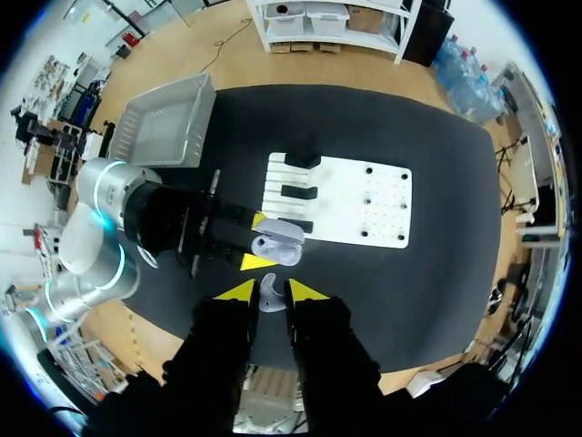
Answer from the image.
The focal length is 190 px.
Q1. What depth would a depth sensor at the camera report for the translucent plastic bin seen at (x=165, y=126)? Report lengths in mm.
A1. 448 millimeters

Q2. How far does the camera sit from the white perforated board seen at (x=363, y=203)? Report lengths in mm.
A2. 338 millimeters

